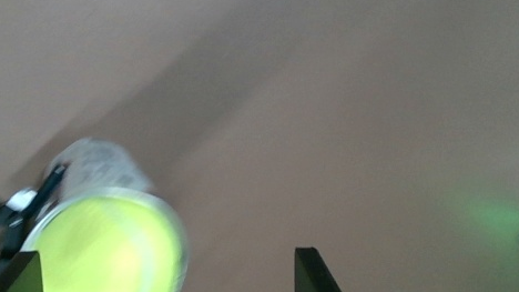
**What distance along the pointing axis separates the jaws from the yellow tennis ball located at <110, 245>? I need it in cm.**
About 5.8 centimeters along the axis.

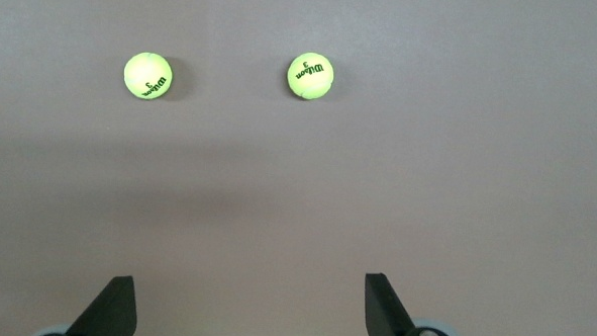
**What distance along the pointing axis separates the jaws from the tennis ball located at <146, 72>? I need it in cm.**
About 40.3 centimeters along the axis.

